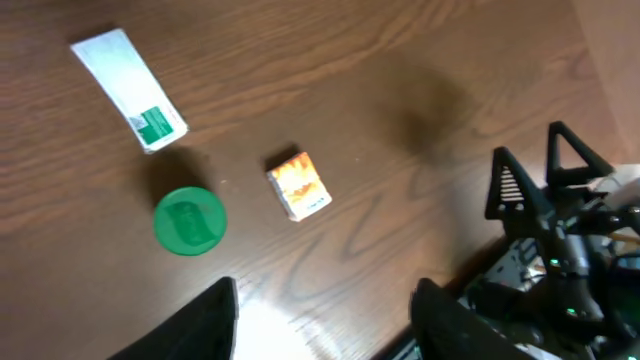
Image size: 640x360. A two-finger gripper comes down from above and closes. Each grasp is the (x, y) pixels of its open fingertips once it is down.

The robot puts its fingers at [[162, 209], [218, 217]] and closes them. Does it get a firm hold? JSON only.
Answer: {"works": false, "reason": "too_narrow"}

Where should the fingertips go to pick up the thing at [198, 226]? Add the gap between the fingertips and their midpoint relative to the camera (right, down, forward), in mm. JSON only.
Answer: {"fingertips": [[144, 225], [232, 212]], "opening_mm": 84, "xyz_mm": [-134, 39, 329]}

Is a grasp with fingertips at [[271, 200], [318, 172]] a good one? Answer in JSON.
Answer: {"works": true}

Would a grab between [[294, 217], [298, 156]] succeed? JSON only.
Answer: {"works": false, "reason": "too_narrow"}

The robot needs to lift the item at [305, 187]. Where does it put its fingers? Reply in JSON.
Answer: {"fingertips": [[270, 202], [320, 172]]}

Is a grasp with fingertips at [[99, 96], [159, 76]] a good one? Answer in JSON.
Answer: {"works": true}

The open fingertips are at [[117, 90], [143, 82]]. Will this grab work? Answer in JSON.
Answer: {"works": false, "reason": "too_narrow"}

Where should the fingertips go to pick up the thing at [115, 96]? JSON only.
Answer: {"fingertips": [[106, 110], [166, 81]]}

